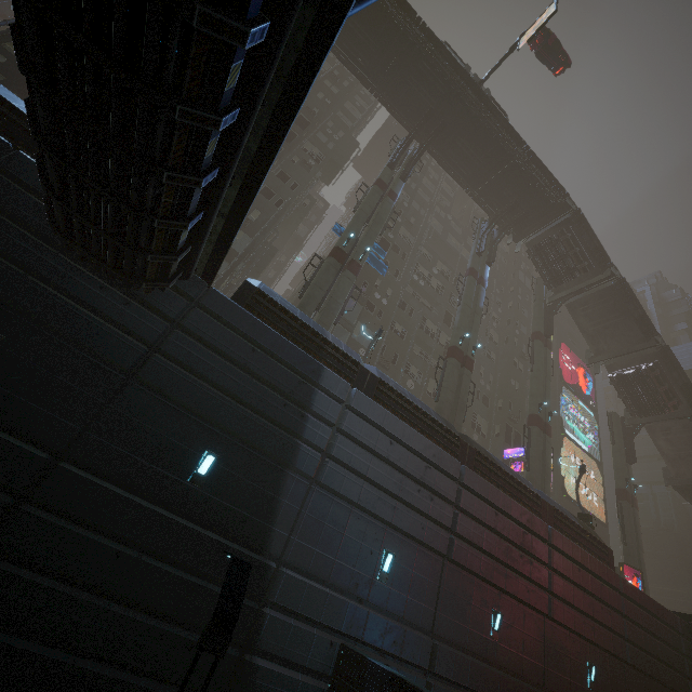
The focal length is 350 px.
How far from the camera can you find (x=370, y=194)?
2508 cm

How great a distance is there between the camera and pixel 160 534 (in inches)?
320

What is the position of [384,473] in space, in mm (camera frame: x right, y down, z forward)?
(1349, 4464, 12156)

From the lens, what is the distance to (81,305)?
356 inches

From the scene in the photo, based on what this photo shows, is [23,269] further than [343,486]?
No

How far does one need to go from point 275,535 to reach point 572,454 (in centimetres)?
4045

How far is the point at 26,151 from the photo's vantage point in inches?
388

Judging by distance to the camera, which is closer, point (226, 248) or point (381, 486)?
point (226, 248)

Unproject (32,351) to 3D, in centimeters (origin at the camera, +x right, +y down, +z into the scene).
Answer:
(-742, 14, 820)

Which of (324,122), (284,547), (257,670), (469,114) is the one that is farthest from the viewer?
(324,122)

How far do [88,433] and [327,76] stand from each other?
4356cm

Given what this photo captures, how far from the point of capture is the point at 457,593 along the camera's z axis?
40.5 ft

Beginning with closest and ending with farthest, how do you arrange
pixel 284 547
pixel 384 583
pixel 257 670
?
pixel 257 670 < pixel 284 547 < pixel 384 583

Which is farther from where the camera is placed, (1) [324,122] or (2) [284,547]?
(1) [324,122]

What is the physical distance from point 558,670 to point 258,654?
1277 cm

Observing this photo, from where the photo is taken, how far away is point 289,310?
43.0ft

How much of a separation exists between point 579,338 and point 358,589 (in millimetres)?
54270

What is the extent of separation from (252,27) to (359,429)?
418 inches

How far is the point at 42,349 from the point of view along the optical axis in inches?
327

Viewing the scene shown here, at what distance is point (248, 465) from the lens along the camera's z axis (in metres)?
9.96

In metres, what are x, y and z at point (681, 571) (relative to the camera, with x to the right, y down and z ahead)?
(45.39, 30.48, 46.78)

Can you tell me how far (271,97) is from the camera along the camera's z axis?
6312 mm

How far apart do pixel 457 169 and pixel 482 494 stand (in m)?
27.5
